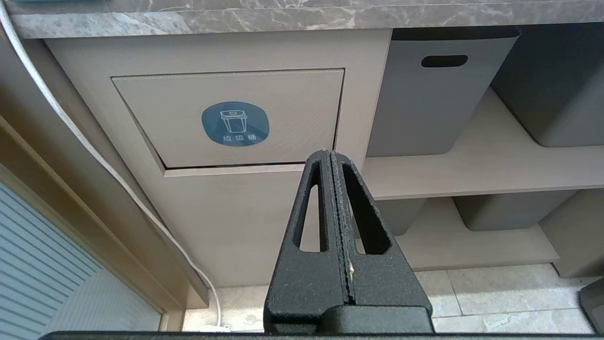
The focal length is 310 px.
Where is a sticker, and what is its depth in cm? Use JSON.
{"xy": [233, 119], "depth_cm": 46.4}
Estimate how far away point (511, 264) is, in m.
1.01
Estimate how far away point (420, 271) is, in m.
1.00
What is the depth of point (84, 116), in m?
0.42
